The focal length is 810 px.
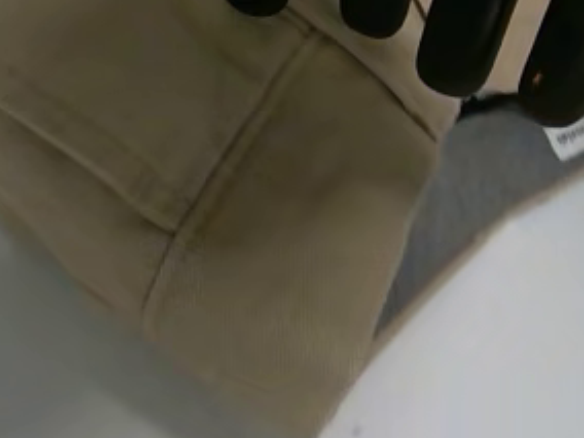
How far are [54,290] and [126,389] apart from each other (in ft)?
0.086

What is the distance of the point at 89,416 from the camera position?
16.5cm

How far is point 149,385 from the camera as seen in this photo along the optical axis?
178mm

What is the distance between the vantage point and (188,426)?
0.180 metres

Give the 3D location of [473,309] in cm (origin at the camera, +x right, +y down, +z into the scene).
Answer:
(6.1, 3.0, 27.7)

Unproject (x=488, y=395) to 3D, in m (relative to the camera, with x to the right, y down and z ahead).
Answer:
(0.062, 0.056, 0.260)

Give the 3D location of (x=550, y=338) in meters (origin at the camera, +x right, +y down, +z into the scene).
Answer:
(0.095, 0.044, 0.302)

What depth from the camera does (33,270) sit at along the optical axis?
0.171 meters

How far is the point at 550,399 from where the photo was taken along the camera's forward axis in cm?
28.3

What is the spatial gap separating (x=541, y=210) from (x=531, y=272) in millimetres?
39

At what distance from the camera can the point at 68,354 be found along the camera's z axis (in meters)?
0.168

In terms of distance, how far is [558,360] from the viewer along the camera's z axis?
0.298 m

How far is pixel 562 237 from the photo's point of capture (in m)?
0.345

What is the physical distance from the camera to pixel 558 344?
0.994 ft
